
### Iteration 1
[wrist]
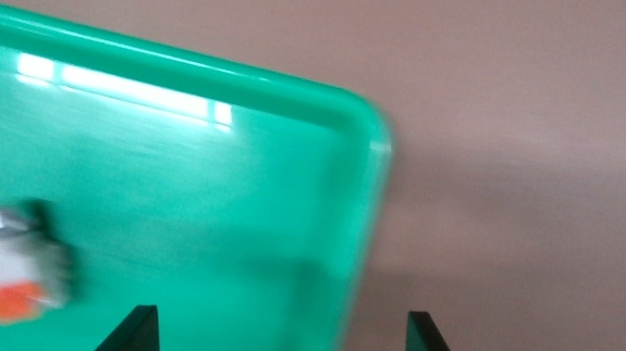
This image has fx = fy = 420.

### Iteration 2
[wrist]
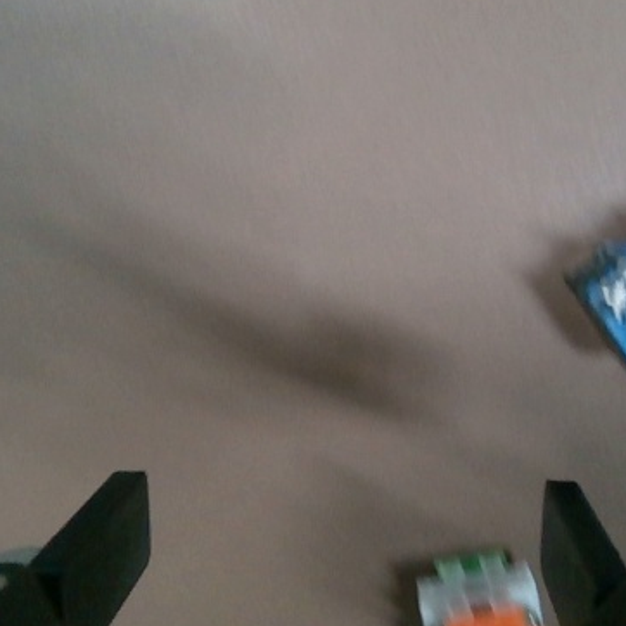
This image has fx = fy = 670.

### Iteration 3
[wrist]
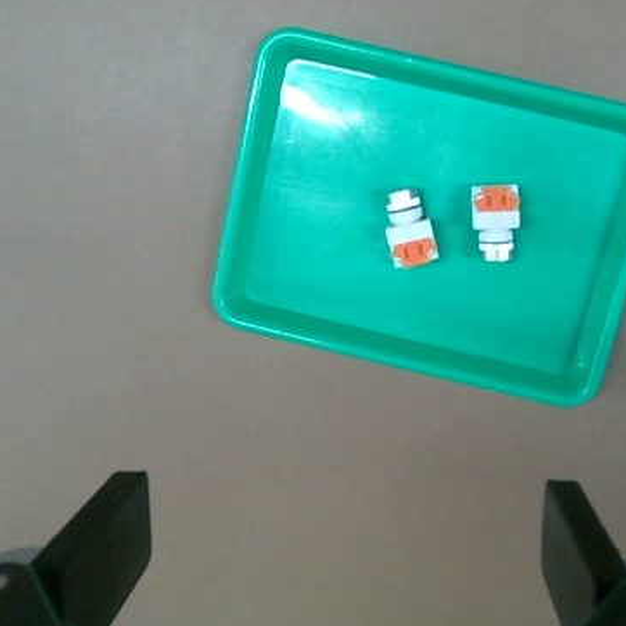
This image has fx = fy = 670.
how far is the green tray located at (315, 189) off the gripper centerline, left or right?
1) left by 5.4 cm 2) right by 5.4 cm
1
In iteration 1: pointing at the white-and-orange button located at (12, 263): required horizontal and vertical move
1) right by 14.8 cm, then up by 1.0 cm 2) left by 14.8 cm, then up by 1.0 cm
2
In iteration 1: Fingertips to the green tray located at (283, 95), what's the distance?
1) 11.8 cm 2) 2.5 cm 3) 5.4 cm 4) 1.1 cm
1
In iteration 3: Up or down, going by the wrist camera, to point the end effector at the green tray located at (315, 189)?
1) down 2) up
2
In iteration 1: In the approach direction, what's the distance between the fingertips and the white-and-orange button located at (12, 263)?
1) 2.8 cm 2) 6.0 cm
2
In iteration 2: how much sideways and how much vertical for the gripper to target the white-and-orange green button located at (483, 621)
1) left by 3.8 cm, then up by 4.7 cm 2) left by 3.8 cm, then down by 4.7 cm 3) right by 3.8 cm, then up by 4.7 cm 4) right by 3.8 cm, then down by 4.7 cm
4
